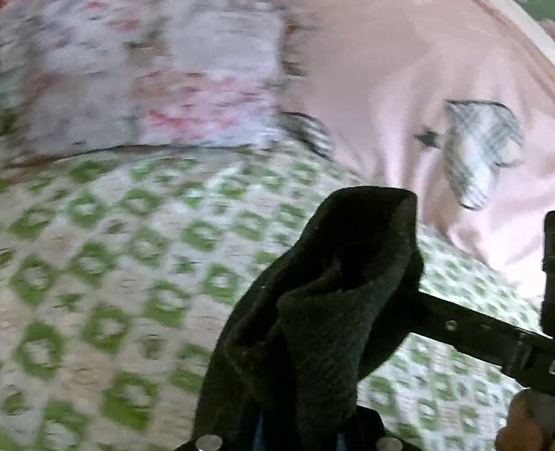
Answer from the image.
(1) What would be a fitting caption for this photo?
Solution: A gripper holds up a piece of dark cloth above a patterned bed.
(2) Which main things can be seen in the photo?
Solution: dark cloth, patterned bedspread, floral pillow, pink fabric, black gripper parts
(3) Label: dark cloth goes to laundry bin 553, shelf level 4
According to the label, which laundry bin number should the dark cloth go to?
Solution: The dark cloth should go to laundry bin 553.
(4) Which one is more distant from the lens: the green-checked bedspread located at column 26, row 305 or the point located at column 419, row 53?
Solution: the point located at column 419, row 53
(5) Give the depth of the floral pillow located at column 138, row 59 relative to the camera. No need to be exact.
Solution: about 13 inches
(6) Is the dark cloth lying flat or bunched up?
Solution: The dark cloth is bunched up.
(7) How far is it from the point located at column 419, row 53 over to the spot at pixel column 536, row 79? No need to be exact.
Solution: about 11 inches
